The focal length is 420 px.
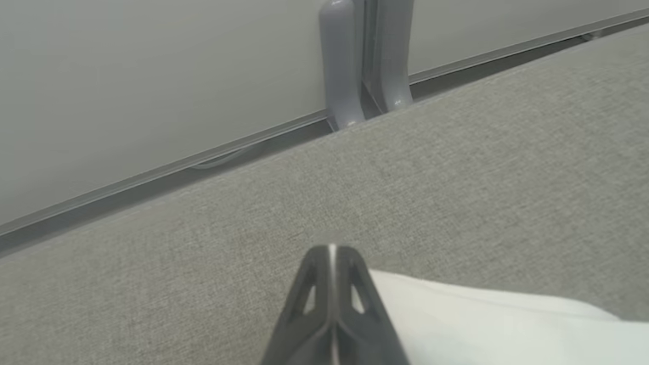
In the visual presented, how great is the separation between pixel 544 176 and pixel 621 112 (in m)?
0.062

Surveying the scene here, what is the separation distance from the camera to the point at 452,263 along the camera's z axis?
0.153 metres

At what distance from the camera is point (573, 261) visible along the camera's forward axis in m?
0.151

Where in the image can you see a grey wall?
(52, 31)

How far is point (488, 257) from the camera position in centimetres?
15.4

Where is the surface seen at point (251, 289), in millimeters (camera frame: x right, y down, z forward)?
(-28, 40, 155)

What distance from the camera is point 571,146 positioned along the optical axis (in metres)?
0.185

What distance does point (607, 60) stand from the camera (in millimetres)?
222

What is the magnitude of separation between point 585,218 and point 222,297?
0.480 feet

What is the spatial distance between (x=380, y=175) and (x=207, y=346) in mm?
97

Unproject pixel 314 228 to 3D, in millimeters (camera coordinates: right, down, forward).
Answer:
(-4, 19, 167)

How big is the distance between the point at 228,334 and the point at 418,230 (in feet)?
0.266

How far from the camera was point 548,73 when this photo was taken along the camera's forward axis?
21.8 cm

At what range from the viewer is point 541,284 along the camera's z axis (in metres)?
0.147

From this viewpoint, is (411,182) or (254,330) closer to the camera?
(254,330)

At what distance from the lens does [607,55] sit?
225 mm
